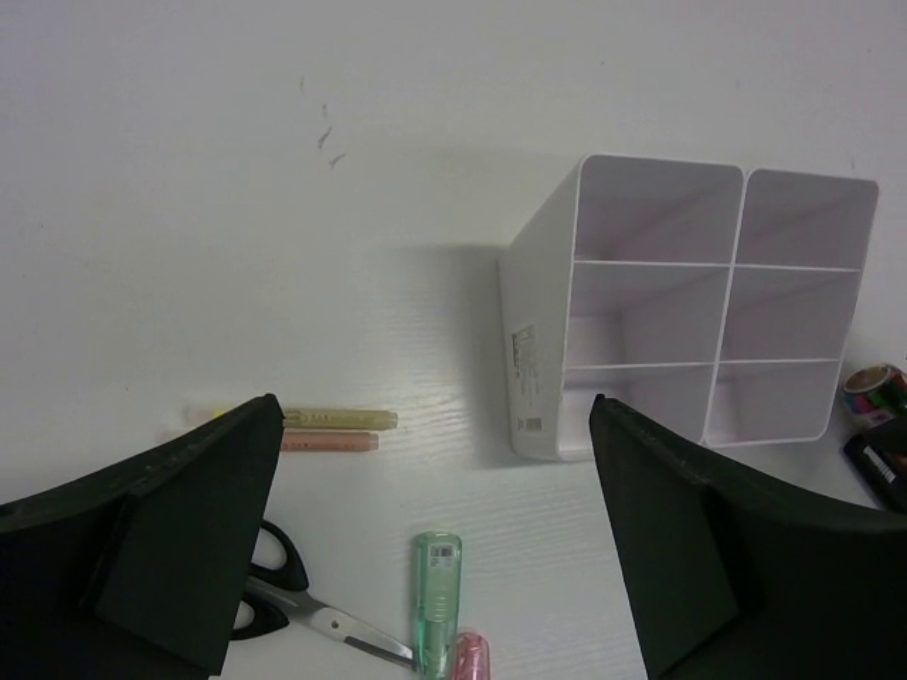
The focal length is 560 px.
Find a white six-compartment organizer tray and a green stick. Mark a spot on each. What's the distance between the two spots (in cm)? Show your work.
White six-compartment organizer tray: pixel (546, 340), depth ≈ 30.3 cm
Green stick: pixel (435, 580), depth ≈ 32.3 cm
Gap across the image ≈ 15.3 cm
Depth gap = 32.3 - 30.3 = 2.0 cm
Distance = √(gap across the image² + depth gap²) = √(15.3² + 2.0²) = 15.4 cm
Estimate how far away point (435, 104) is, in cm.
39.9
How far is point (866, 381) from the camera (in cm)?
42.7
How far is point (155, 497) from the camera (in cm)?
8.8
